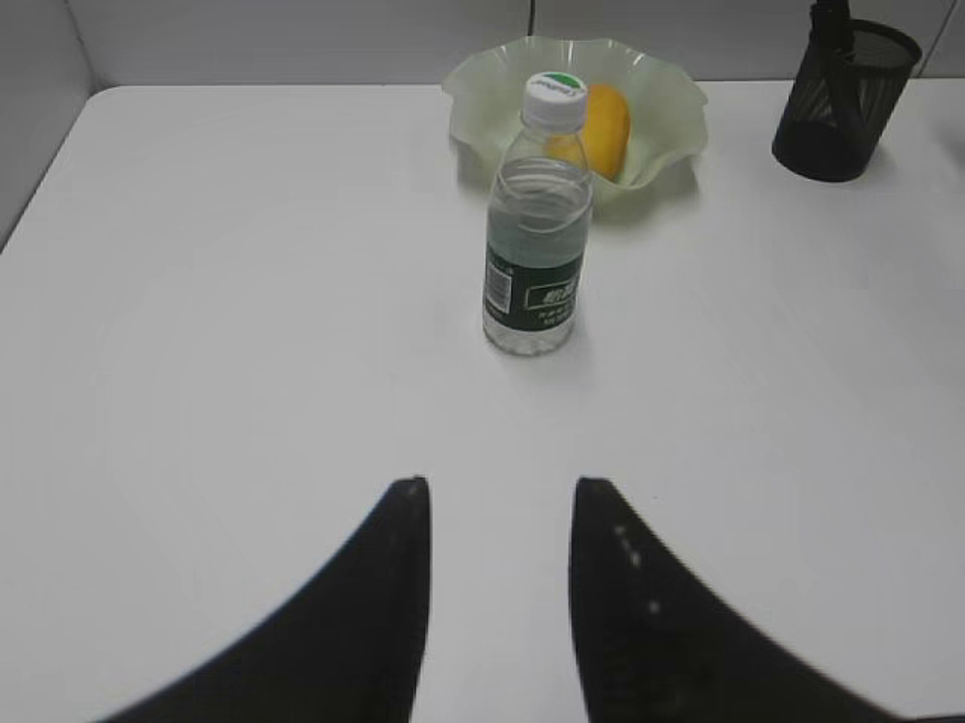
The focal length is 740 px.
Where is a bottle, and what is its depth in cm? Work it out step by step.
Pixel: (539, 243)
Endpoints: (489, 207), (591, 221)
Size in the image = √((591 - 489)² + (221 - 207)²) = 103 px
True size ≈ 5.6 cm
Depth = focal length · true size / size in the image = 740 · 5.6 / 103 = 40.2 cm
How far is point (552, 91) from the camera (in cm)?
35.9
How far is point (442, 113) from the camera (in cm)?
66.3
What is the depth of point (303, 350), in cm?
46.5
